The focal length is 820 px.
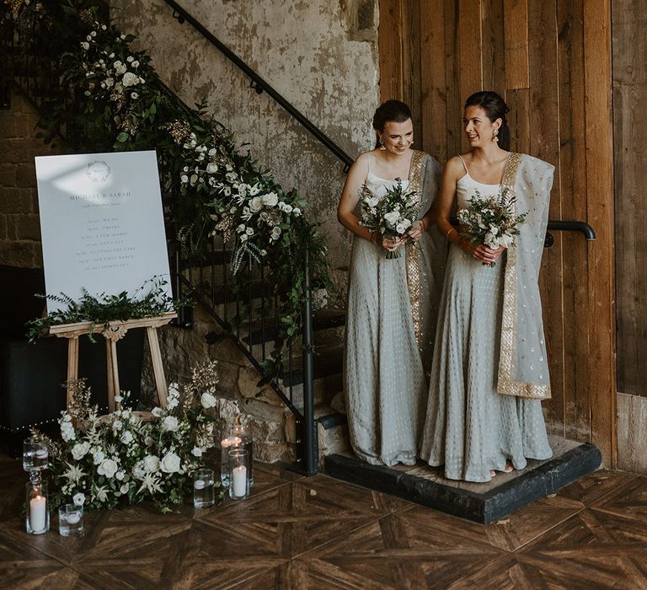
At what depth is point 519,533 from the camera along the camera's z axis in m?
3.20

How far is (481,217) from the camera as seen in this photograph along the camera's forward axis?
3.34 metres

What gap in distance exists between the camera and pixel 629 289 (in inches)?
147

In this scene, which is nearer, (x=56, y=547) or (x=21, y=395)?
(x=56, y=547)

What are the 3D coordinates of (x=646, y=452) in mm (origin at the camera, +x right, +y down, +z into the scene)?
(1492, 726, 3770)

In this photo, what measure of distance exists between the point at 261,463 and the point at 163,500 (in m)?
0.71

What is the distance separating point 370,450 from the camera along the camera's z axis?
3846mm

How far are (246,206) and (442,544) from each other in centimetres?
182

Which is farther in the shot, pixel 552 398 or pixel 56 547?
pixel 552 398

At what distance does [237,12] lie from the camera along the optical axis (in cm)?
543

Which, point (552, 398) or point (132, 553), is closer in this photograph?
point (132, 553)

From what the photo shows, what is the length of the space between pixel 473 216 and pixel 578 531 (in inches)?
51.9

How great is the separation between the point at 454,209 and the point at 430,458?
1.24m

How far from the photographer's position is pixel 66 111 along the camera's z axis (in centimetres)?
525

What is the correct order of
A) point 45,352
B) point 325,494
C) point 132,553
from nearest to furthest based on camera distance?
point 132,553 < point 325,494 < point 45,352

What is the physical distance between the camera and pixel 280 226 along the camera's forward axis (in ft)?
12.6

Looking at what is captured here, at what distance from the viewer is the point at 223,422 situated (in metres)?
4.47

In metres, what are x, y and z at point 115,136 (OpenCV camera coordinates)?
(-1.20, -0.92, 4.72)

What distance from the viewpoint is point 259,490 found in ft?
12.3

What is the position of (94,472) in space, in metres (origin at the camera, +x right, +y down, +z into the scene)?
(-0.99, 0.77, 3.53)

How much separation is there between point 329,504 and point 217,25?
11.4 feet

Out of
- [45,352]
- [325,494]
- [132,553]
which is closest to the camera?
[132,553]

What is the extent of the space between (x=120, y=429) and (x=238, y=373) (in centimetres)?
95
